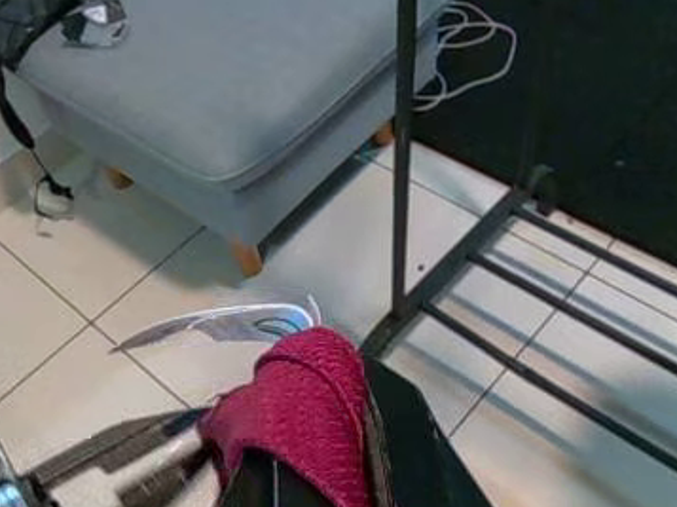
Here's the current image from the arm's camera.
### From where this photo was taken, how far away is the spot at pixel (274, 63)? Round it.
95 centimetres

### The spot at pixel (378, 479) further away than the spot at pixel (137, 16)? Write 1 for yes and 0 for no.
0

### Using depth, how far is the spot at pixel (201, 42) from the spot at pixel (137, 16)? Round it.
12 centimetres

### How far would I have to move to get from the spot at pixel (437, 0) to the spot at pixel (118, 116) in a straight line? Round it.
46 centimetres

